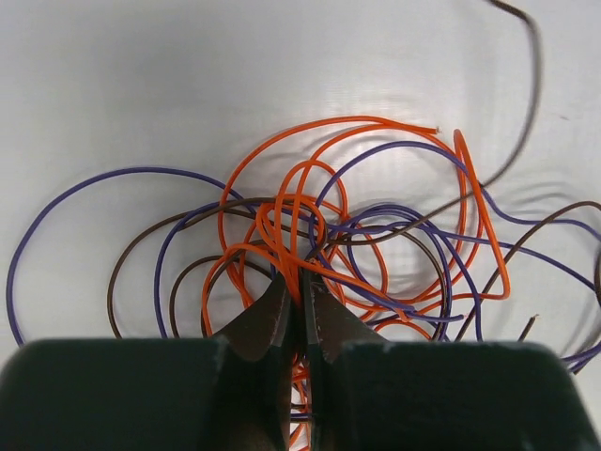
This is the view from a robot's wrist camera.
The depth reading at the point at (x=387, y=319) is 15 centimetres.
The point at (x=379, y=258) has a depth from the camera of 15 centimetres.
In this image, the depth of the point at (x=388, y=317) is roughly 15 centimetres.
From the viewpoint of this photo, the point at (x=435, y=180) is 14 centimetres away.
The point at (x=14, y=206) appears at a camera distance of 13 centimetres.
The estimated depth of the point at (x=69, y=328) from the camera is 15 centimetres.
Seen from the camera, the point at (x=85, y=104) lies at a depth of 13 centimetres.
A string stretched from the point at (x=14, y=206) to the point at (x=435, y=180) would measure 16 centimetres.
